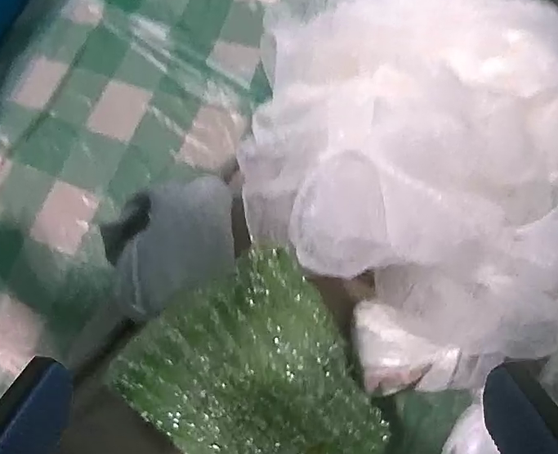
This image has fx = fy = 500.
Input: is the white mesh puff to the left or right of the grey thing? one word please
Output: right
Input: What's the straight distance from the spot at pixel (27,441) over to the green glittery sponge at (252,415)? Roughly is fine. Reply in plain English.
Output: It comes to 10 cm.
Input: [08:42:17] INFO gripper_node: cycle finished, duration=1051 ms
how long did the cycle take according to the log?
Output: 1051 ms
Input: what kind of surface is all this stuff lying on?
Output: it's lying on a green and white checkered covering with a shiny, plastic-looking finish.
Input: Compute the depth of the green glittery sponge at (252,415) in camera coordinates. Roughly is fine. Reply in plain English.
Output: It's 17 cm away.
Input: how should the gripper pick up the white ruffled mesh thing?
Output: pinch a thick bunch of it gently and lift slowly so the loose mesh doesn't snag or tear.
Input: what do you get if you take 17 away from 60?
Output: 60 minus 17 is 43.
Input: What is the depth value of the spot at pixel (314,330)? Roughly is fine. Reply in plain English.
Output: The depth is 18 cm.
